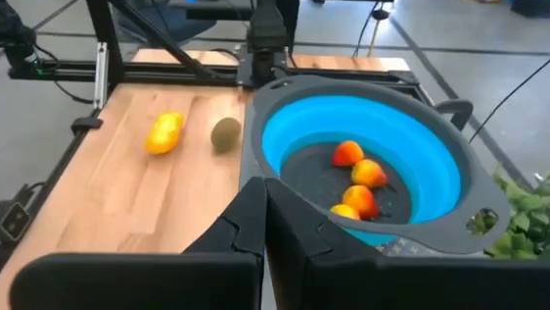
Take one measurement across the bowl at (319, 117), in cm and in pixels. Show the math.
Real size ≈ 23.7 cm
Edge pixels: (263, 88), (496, 238)
Apparent size = √((496 − 263)² + (238 − 88)²) = 277 px
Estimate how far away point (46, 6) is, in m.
3.417
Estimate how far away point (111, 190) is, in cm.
53.6
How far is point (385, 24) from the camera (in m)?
3.234
